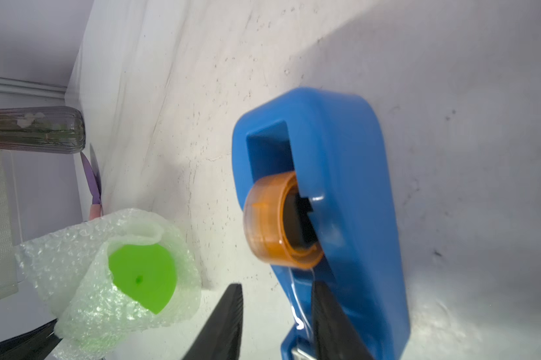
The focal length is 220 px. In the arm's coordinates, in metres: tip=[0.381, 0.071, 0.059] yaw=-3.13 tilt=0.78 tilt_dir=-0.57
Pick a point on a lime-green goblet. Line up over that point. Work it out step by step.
Lime-green goblet: pixel (141, 276)
Spot straight below the gripper: (286, 287)
Offset right in the image: about -0.159 m
Offset up in the image: about -0.046 m (measured in the arm's xy plane; from this camera angle, the point appears above the landing spot)
Image right, in the arm's axes = (cos(yaw), sin(yaw)) = (cos(-3.13), sin(-3.13)) = (-1.000, -0.012)
Image up, in the arm's axes = (-sin(yaw), cos(yaw)) = (0.012, -1.000)
Move = offset right * image right + offset up * image up = -0.159 * (-1.000, -0.012) + (-0.046) * (0.012, -1.000) = (0.158, 0.048) m
New position = tip + move = (0.381, 0.071) + (0.158, 0.048) = (0.539, 0.119) m
Length of the move = sqrt(0.158^2 + 0.048^2) = 0.165 m
Lined up before moving (within 0.02 m)? 0.165 >= 0.02, so no
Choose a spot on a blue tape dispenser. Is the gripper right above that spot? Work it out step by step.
Blue tape dispenser: pixel (348, 168)
Spot straight below the gripper: (286, 287)
Offset right in the image: about 0.028 m
Offset up in the image: about 0.053 m
Image right, in the arm's axes = (cos(yaw), sin(yaw)) = (cos(-3.13), sin(-3.13)) = (-1.000, -0.012)
Image up, in the arm's axes = (-sin(yaw), cos(yaw)) = (0.012, -1.000)
Move = offset right * image right + offset up * image up = 0.028 * (-1.000, -0.012) + 0.053 * (0.012, -1.000) = (-0.027, -0.053) m
New position = tip + move = (0.381, 0.071) + (-0.027, -0.053) = (0.354, 0.018) m
Length of the move = sqrt((-0.027)^2 + (-0.053)^2) = 0.059 m
Lined up (within 0.02 m)? 0.059 >= 0.02, so no
